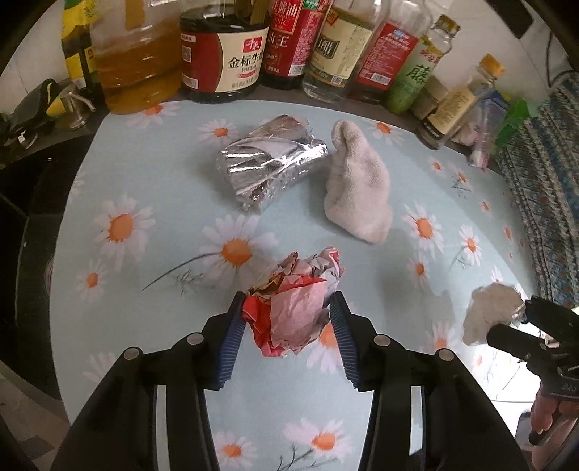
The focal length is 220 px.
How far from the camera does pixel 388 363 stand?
62 millimetres

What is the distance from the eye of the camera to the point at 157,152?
180 millimetres

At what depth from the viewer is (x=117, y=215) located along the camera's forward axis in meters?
0.152

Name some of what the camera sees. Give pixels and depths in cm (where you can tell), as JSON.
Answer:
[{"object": "daisy-print tablecloth", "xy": [361, 254], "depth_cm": 19.3}, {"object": "patterned blue fabric", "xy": [542, 188]}, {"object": "pale blue daisy-print cloth", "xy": [152, 181], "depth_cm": 17.0}]

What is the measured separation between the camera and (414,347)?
17.4cm

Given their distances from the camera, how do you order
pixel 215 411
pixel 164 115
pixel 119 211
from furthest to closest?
pixel 164 115, pixel 119 211, pixel 215 411

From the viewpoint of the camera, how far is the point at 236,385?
13.4 cm

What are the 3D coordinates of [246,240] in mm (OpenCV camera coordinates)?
(-34, -2, 173)

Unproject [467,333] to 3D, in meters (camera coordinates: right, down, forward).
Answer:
(0.140, 0.073, 0.125)

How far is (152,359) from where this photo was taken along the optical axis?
0.064m

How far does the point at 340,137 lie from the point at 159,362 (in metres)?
0.190

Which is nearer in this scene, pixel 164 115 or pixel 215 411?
pixel 215 411

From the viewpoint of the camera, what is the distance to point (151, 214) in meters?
0.161

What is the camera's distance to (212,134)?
0.659ft

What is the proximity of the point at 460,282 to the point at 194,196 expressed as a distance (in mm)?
307

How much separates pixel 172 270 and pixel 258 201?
8.3 cm

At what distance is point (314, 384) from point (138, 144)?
278 millimetres

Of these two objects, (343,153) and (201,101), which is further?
(201,101)
